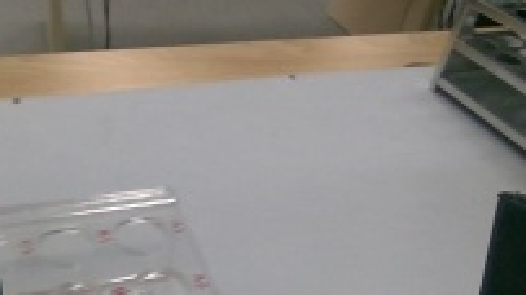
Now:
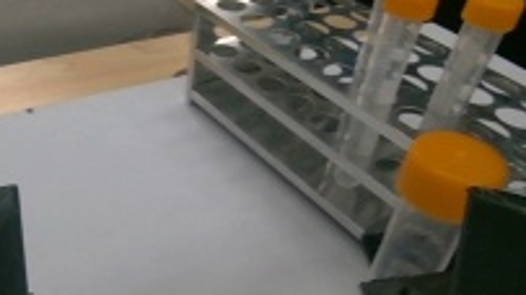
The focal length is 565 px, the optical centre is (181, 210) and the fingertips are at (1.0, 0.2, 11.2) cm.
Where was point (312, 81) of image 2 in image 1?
out of view
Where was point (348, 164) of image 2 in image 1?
out of view
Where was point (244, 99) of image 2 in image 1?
[505, 86]
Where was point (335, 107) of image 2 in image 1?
out of view
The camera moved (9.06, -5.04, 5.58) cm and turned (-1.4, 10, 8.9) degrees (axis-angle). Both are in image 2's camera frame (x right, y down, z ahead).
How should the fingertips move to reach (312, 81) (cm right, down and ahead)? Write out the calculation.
Match in image 1: out of view, so can't triangulate
Depth by eye ~ 28.4 cm
Right of the camera = (x - centre x) * depth / focal length = (312 - 181) * 28.4 / 565 = 6.6 cm
Down from the camera = (y - centre y) * depth / focal length = (81 - 210) * 28.4 / 565 = -6.5 cm
From the fingertips = (right, down, depth) - fingertips = (6.6, -6.5, 28.4) - (1.0, 0.2, 11.2) = (5.6, -6.7, 17.2) cm
Between the fingers? no
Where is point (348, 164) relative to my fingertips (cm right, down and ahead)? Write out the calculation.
Match in image 1: out of view, so can't triangulate
Depth by eye ~ 28.1 cm
Right of the camera = (x - centre x) * depth / focal length = (348 - 181) * 28.1 / 565 = 8.3 cm
Down from the camera = (y - centre y) * depth / focal length = (164 - 210) * 28.1 / 565 = -2.3 cm
From the fingertips = (right, down, depth) - fingertips = (8.3, -2.3, 28.1) - (1.0, 0.2, 11.2) = (7.3, -2.5, 16.9) cm
Between the fingers? no
